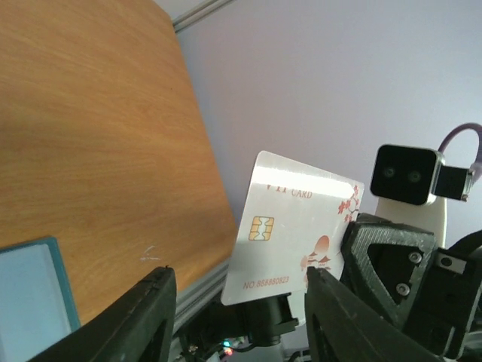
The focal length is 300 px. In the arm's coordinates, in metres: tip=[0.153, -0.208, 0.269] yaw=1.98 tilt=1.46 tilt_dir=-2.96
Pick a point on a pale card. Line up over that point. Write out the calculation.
Pale card: pixel (300, 207)
Going straight down, the gripper lands at: (226, 286)
Offset right in the image ≈ 0.009 m
Offset up in the image ≈ 0.032 m
Image right, in the arm's axes = (cos(yaw), sin(yaw)) = (cos(1.98), sin(1.98)) = (-0.398, 0.917)
Image up, in the arm's axes = (-sin(yaw), cos(yaw)) = (-0.917, -0.398)
Move = offset right · image right + offset up · image up = 0.009 · (-0.398, 0.917) + 0.032 · (-0.917, -0.398) = (-0.033, -0.004) m
Goal = tip + move = (0.153, -0.208) + (-0.033, -0.004) = (0.120, -0.212) m
Distance to move = √((-0.033)² + (-0.004)²) = 0.033 m
Already lined up (within 0.02 m)? 0.033 ≥ 0.02, so no
